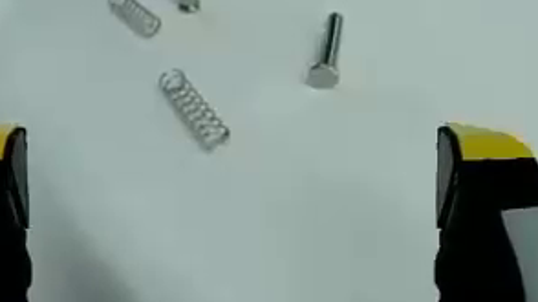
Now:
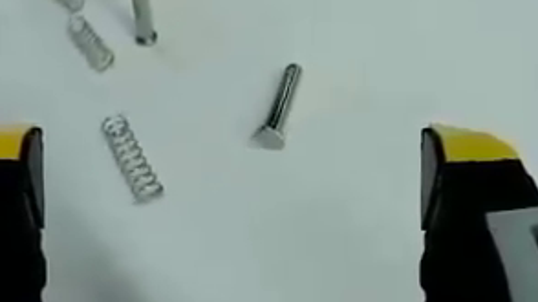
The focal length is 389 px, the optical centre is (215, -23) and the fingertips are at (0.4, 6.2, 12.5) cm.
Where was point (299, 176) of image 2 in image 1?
[345, 128]
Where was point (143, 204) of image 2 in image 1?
[207, 151]
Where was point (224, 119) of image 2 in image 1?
[277, 66]
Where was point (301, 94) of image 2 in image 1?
[344, 38]
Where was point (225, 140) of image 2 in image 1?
[283, 82]
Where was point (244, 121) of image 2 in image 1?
[296, 67]
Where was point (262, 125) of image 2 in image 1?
[315, 65]
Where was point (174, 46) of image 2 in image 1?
[215, 14]
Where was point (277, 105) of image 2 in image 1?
[328, 45]
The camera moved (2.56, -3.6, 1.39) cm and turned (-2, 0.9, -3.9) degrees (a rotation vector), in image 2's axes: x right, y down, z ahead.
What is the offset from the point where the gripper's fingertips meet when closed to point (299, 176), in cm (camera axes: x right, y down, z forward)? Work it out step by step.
In image 1: (345, 128)
Lens distortion: too large to triangulate
Depth by eye ≈ 18.5 cm
Right of the camera ≈ 4.5 cm
Down from the camera ≈ 10.7 cm
From the fingertips = (right, down, depth) − fingertips = (4.5, 10.7, 18.5) − (0.4, 6.2, 12.5) = (4.1, 4.5, 6.0) cm
Is that point where the fingertips would close? no
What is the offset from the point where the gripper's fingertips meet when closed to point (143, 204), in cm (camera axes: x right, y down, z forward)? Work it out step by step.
In image 1: (207, 151)
Lens distortion: too large to triangulate
Depth by eye ≈ 17.1 cm
Right of the camera ≈ -3.7 cm
Down from the camera ≈ 11.6 cm
From the fingertips = (right, down, depth) − fingertips = (-3.7, 11.6, 17.1) − (0.4, 6.2, 12.5) = (-4.1, 5.4, 4.6) cm
Is that point where the fingertips would close? no
